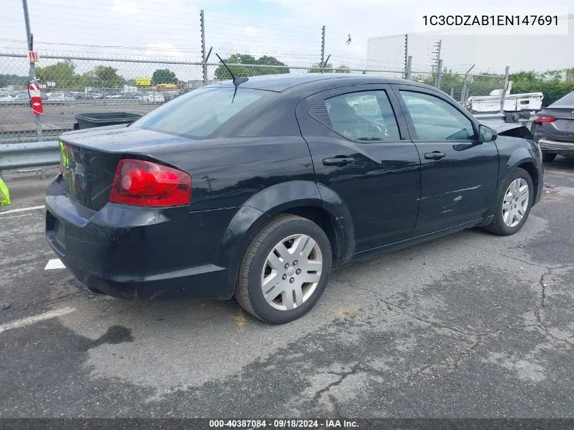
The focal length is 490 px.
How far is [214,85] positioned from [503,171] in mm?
2784

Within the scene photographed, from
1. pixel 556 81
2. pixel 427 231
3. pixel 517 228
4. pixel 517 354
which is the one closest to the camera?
pixel 517 354

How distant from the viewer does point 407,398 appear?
2539 mm

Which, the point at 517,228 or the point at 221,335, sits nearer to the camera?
the point at 221,335

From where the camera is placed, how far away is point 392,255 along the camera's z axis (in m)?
4.56

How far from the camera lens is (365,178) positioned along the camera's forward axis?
11.4 feet

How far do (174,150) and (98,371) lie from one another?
1.29 metres

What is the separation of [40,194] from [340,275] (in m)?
4.72

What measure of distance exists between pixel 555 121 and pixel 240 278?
8.13 meters

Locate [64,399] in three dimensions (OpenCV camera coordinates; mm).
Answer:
(-1120, 928, 2486)

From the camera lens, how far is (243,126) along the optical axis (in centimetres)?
309

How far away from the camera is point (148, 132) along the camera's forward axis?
340cm

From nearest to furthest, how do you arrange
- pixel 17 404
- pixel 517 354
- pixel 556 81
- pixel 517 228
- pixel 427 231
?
pixel 17 404 → pixel 517 354 → pixel 427 231 → pixel 517 228 → pixel 556 81

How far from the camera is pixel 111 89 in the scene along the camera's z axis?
8.71m

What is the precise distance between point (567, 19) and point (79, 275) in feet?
124

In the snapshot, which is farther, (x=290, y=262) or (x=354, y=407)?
(x=290, y=262)

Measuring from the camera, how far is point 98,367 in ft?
9.07

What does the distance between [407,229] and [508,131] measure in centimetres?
222

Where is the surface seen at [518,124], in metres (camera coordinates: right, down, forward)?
(2.48, -0.97, 5.29)

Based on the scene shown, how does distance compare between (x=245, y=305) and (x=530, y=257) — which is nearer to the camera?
(x=245, y=305)

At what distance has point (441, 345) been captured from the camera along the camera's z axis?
9.96 feet

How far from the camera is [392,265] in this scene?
433 cm

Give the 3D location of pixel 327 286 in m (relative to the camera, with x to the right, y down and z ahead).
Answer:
(0.31, 0.56, 3.87)
